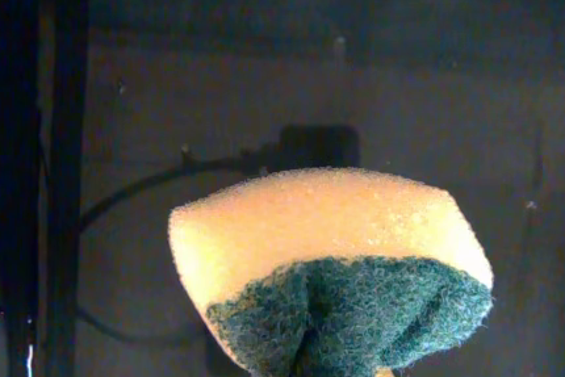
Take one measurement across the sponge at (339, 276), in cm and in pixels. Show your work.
Physical span ≈ 4.5 cm
Edges: (269, 176), (402, 365)
Span in pixels = √((402 − 269)² + (365 − 176)²) = 231 px
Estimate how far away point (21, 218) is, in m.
0.11
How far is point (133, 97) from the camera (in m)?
0.12
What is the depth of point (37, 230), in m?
0.11
